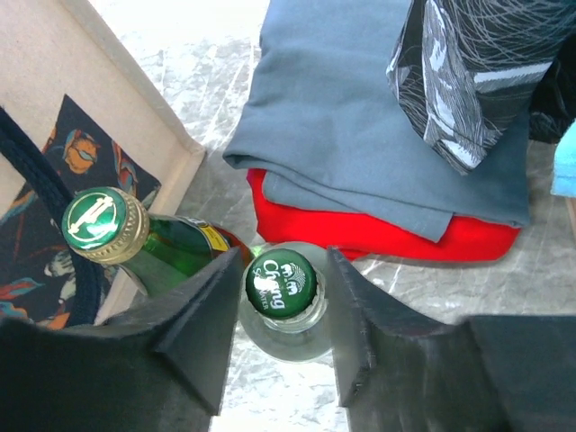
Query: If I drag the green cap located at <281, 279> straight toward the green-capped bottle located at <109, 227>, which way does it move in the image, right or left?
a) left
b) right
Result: a) left
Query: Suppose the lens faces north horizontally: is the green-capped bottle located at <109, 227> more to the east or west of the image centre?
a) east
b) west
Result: b) west
